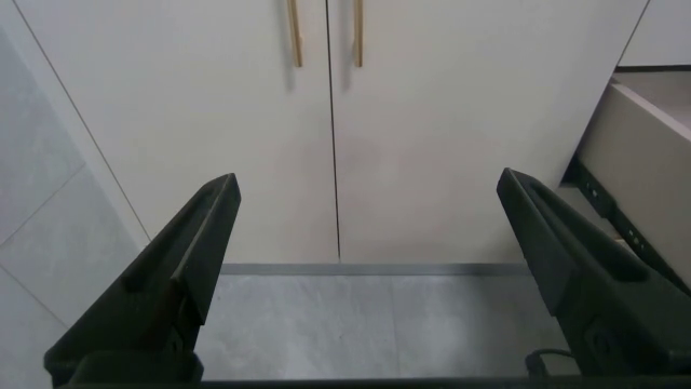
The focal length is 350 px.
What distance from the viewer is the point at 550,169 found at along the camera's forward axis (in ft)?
1.88

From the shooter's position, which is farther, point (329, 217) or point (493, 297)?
point (493, 297)

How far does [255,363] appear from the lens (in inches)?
27.73

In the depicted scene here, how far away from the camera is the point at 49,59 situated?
475 mm

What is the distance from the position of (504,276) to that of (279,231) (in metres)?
0.55

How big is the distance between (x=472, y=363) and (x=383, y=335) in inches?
7.19

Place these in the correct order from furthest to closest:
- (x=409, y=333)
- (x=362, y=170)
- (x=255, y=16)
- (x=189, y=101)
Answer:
(x=409, y=333) > (x=362, y=170) > (x=189, y=101) > (x=255, y=16)

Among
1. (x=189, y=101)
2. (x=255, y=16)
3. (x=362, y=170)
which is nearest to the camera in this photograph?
(x=255, y=16)

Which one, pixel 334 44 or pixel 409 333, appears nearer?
pixel 334 44

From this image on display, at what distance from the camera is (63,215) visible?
21.35 inches

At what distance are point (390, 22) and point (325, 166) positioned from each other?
0.799ft

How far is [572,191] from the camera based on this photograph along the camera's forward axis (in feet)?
1.95

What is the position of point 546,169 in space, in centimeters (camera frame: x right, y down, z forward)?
(34.4, -5.8, 57.3)

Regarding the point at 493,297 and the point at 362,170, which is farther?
the point at 493,297

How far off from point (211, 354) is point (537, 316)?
0.71 m

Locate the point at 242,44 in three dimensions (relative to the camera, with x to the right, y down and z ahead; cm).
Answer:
(-13.2, -21.1, 45.5)

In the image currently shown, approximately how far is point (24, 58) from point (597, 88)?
0.81 meters

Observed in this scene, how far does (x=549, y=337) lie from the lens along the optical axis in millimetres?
713

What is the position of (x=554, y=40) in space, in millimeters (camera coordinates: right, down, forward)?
(278, -213, 441)

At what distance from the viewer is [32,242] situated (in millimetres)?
493

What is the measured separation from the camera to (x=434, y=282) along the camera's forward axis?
0.83m

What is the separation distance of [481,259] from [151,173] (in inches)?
26.01

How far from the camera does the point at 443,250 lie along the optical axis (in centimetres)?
71.5
